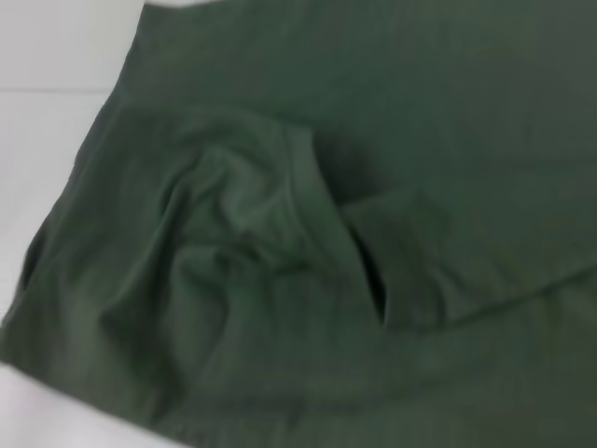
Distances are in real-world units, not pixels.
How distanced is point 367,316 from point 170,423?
0.147 meters

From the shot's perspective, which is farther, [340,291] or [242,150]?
[242,150]

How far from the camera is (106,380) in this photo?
1.327 ft

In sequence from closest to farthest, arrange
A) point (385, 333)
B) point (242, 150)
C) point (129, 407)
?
point (385, 333) < point (129, 407) < point (242, 150)

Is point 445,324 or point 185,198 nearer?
point 445,324

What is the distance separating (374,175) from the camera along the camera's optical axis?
0.385 metres

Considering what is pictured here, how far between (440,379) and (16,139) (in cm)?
51.8

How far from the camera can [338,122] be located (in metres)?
0.421

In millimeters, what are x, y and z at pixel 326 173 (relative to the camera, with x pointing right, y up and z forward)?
(16, 38, 403)

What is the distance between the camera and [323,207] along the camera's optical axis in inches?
13.14

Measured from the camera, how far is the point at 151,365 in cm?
39.5

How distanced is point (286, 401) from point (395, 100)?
8.67 inches

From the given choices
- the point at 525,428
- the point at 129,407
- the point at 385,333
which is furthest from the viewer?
the point at 129,407

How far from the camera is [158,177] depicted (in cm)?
48.0

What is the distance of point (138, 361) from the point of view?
401 millimetres

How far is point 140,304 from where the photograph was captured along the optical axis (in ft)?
1.394

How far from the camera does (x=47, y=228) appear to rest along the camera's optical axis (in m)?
0.512

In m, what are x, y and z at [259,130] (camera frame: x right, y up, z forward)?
(-0.035, 0.077, 0.452)

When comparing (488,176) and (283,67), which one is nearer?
(488,176)

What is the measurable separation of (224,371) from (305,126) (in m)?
0.191

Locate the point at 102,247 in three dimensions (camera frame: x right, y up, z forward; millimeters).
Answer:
(-167, -18, 469)

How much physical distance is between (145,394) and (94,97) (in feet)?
1.087

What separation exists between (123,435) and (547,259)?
11.33 inches
